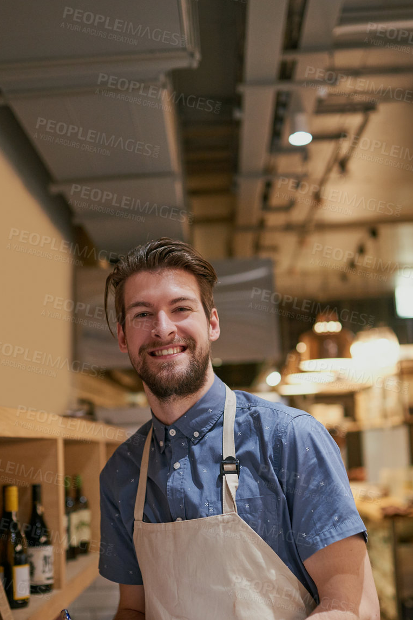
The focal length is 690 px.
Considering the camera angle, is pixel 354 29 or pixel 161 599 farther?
pixel 354 29

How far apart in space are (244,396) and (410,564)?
4.69 m

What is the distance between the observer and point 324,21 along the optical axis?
3082 mm

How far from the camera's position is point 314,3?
2955 mm

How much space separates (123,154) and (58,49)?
925 millimetres

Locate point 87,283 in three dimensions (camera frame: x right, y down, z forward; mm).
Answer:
(-809, -176, 4684)

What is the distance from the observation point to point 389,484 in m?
7.61

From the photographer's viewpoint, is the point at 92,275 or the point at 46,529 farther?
the point at 92,275

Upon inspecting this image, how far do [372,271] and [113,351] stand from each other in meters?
4.40

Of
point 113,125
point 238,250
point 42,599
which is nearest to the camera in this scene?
point 42,599

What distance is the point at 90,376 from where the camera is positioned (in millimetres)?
5228

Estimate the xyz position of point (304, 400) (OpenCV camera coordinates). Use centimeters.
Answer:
(158, 147, 1105)

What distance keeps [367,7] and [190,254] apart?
7.66 ft

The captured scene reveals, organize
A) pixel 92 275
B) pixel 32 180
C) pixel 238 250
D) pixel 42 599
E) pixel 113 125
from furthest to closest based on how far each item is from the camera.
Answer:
pixel 238 250 > pixel 92 275 > pixel 32 180 > pixel 113 125 > pixel 42 599

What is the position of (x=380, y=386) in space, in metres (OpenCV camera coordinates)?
(2.16, 0.95, 8.55)

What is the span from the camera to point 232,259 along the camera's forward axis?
4.69m

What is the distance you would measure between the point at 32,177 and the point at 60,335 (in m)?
1.02

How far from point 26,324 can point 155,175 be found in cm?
106

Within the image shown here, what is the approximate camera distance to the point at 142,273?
1.60 meters

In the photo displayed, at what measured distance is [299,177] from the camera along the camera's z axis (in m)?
4.50

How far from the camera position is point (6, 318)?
323 centimetres

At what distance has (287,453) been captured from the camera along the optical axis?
4.68 ft

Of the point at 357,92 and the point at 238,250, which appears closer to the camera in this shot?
the point at 357,92
